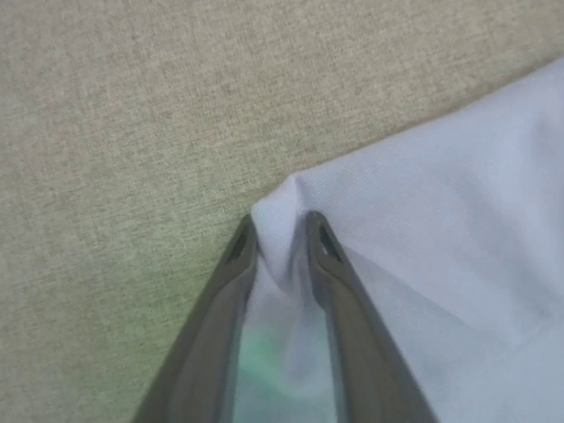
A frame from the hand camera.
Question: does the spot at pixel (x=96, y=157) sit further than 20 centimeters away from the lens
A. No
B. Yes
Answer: A

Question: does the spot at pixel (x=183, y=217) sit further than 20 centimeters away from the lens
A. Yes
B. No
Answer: B

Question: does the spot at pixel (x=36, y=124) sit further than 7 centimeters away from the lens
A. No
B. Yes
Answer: B

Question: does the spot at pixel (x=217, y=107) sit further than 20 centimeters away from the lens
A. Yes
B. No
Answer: B

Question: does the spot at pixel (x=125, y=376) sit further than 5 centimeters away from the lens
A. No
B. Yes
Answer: B

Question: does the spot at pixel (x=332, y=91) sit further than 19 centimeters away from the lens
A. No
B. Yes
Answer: A

